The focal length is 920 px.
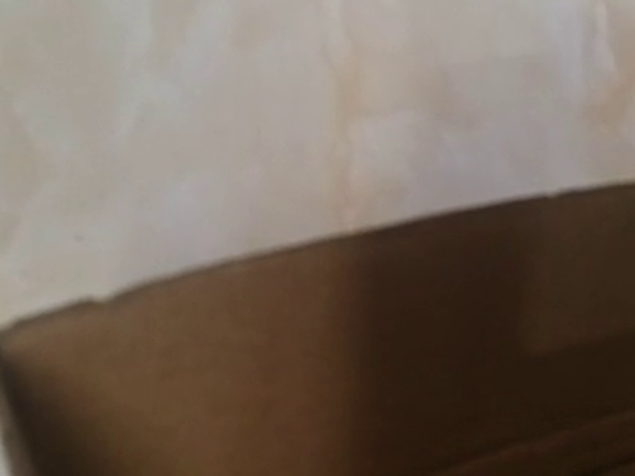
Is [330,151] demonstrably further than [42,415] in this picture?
Yes

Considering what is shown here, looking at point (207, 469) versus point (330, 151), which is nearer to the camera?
point (207, 469)

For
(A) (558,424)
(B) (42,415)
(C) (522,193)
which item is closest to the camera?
(B) (42,415)

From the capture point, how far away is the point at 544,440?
130 mm

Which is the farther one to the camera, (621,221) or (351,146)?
(351,146)

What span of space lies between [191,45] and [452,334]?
2.35 inches

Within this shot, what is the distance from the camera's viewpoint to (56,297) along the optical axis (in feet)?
0.427

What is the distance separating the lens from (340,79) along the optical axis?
5.67 inches

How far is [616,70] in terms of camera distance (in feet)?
0.518

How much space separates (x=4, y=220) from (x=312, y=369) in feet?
0.167

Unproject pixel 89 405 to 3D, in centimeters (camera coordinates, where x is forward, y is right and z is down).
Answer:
(10.3, -2.6, 1.9)

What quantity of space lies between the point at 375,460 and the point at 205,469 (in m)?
0.024

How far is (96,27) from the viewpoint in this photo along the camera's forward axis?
0.442 feet

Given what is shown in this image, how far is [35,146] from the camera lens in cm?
13.1

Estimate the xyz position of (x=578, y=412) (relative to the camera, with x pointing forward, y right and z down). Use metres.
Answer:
(0.129, 0.038, 0.025)

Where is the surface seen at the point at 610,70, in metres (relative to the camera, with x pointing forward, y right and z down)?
(0.158, 0.052, -0.030)

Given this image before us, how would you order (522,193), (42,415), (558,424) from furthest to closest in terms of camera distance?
(522,193)
(558,424)
(42,415)

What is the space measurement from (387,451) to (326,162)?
4.6 cm

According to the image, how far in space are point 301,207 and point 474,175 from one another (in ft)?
0.097

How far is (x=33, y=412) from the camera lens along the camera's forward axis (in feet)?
0.334

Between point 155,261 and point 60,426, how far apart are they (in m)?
0.036

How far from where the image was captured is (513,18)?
0.153 meters

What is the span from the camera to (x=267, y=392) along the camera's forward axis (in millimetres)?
111
